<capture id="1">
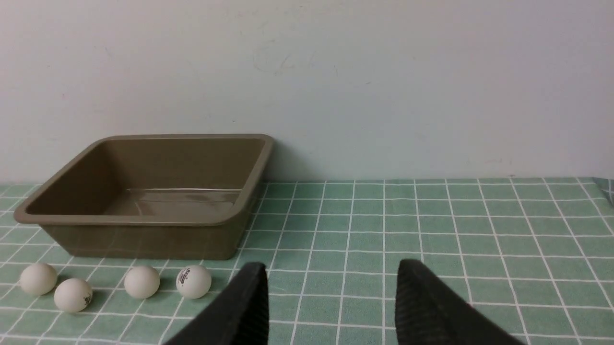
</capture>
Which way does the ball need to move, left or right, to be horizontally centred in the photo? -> right
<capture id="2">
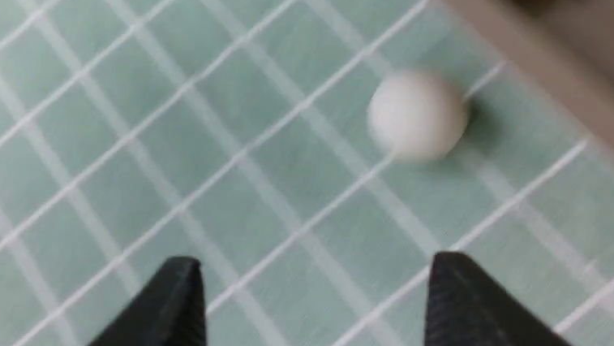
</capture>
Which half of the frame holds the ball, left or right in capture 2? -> right
